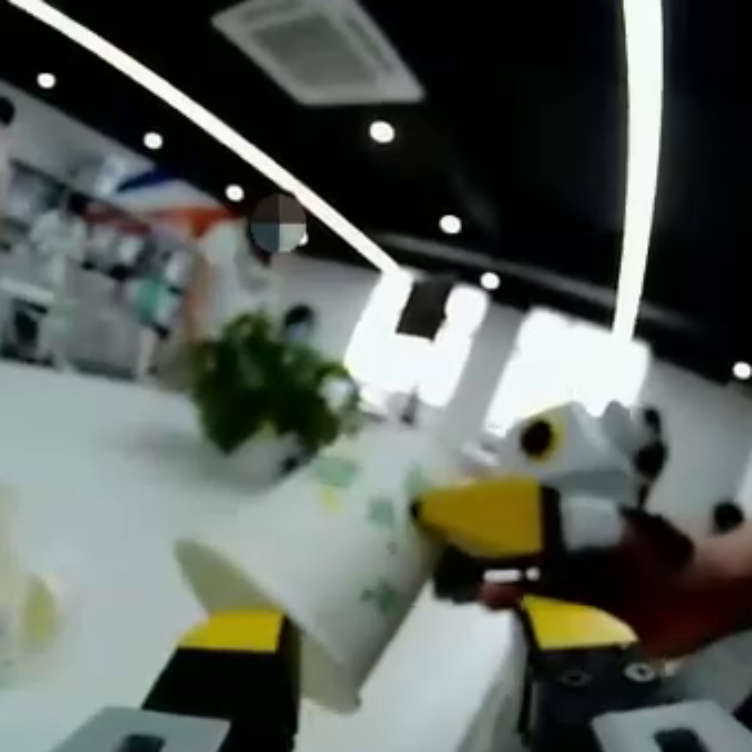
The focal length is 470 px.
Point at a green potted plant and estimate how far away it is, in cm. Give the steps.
Location: (269, 398)
Opposite edges: (204, 433), (320, 356)
Span in pixels = √((320 - 204)² + (433 - 356)²) = 139 px
Real span ≈ 25.9 cm
Distance from the camera = focal length × real span / span in pixels = 470 × 25.9 / 139 = 87.6 cm
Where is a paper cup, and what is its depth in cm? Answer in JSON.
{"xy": [329, 549], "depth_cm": 11.4}
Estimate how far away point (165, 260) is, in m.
4.39
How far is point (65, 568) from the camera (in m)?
0.36
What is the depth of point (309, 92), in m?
2.38
